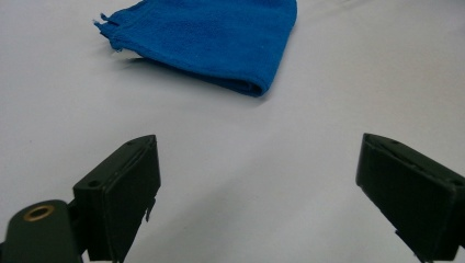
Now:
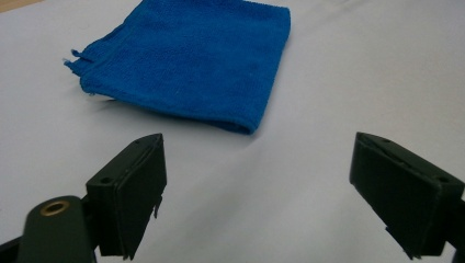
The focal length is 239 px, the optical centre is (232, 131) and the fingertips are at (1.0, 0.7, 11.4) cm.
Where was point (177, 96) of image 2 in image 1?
[196, 59]
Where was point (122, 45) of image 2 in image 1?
[146, 15]
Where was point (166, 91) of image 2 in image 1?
[186, 54]
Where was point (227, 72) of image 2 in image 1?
[241, 44]
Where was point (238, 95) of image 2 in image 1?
[252, 60]
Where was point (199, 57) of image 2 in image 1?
[215, 31]
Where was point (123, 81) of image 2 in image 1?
[147, 43]
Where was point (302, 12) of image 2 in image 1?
[306, 6]
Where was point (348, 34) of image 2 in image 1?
[347, 27]
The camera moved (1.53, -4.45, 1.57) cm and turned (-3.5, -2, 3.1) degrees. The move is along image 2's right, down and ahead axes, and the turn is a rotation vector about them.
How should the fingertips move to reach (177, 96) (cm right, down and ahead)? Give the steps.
Match in image 1: (196, 59)
Lens distortion: small
Without the rotation = (196, 59) rotated by (3.5, 2, -3.1) degrees = (200, 45)
Parallax in y = 45 - 96 = -51 px
Pixels from centre = 45 - 131 = -86 px
Depth = (focal length · move down - pixels from centre · move ahead) / parallax = (239 · (-4.45) - (-86) · 1.57) / (-51) = (-1063.55 - (-135.02)) / (-51) = -928.53 / (-51) = 18.2 cm
Right of the camera = (x - centre x) · depth / focal length = (177 - 232) · 18.2 / 239 = -4.2 cm
Down from the camera = (y - centre y) · depth / focal length = (96 - 131) · 18.2 / 239 = -2.7 cm
From the fingertips = (right, down, depth) - fingertips = (-4.2, -2.7, 18.2) - (1.0, 0.7, 11.4) = (-5.2, -3.4, 6.8) cm
Would the fingertips close on that exact spot? no
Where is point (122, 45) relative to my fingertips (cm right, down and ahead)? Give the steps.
Match in image 1: (146, 15)
Lens distortion: small
Without the rotation = (146, 15) rotated by (3.5, 2, -3.1) degrees = (146, 3)
Parallax in y = 3 - 45 = -42 px
Pixels from centre = 3 - 131 = -128 px
Depth = (focal length · move down - pixels from centre · move ahead) / parallax = (239 · (-4.45) - (-128) · 1.57) / (-42) = (-1063.55 - (-200.96)) / (-42) = -862.59 / (-42) = 20.5 cm
Right of the camera ≈ -9.6 cm
Down from the camera ≈ -7.5 cm
From the fingertips = (right, down, depth) - fingertips = (-9.6, -7.5, 20.5) - (1.0, 0.7, 11.4) = (-10.6, -8.2, 9.1) cm
Would the fingertips close on that exact spot? no
